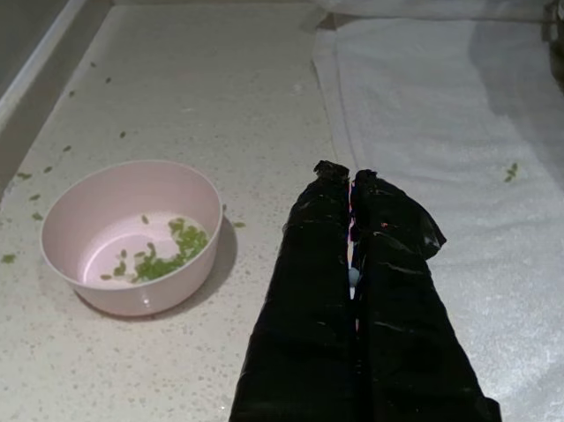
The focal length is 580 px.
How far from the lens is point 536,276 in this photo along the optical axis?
380mm

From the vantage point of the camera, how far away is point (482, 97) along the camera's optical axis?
52.7cm

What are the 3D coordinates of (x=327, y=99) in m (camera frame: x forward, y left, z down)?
(0.546, -0.044, -0.103)

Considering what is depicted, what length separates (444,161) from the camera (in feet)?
1.550

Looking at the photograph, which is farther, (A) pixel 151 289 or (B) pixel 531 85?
(B) pixel 531 85

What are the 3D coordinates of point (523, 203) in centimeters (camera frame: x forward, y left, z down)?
(42.9, -18.2, -0.5)

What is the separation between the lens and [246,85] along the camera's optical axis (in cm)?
57.5

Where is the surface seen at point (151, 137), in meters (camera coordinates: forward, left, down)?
(0.522, 0.115, -0.064)

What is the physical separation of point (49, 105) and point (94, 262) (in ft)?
0.708

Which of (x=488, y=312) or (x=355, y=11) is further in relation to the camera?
(x=355, y=11)

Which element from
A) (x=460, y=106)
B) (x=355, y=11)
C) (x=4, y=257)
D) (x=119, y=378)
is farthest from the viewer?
(x=355, y=11)

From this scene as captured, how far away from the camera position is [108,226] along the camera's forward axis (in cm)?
42.8

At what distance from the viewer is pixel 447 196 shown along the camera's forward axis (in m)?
0.441

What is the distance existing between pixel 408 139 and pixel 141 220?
0.232 meters

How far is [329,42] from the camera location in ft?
2.015

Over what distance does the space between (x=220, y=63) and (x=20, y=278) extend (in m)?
0.307

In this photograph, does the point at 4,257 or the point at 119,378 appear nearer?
the point at 119,378

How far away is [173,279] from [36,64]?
306mm

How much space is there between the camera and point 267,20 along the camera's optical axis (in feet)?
2.190

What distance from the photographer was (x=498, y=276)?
382mm

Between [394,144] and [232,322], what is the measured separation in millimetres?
217

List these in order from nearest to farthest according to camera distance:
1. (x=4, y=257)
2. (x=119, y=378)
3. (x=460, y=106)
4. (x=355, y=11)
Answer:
1. (x=119, y=378)
2. (x=4, y=257)
3. (x=460, y=106)
4. (x=355, y=11)

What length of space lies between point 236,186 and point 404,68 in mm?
220
